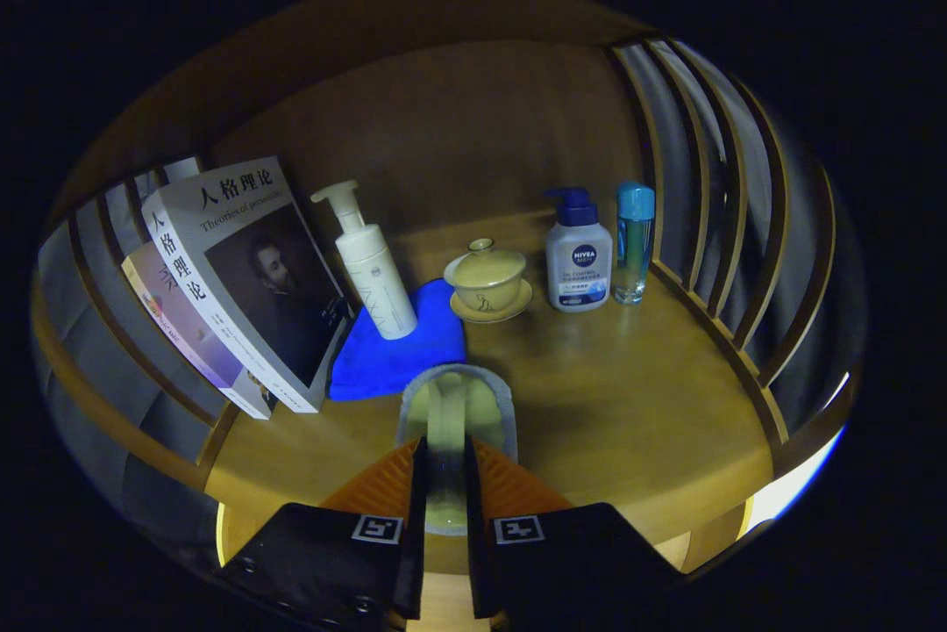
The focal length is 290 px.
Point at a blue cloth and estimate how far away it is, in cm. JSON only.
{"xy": [377, 365], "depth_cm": 24.6}
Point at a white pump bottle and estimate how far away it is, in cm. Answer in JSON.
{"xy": [369, 264], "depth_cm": 23.2}
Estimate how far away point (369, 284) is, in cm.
24.3
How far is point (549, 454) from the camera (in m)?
0.169
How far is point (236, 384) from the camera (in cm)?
21.2
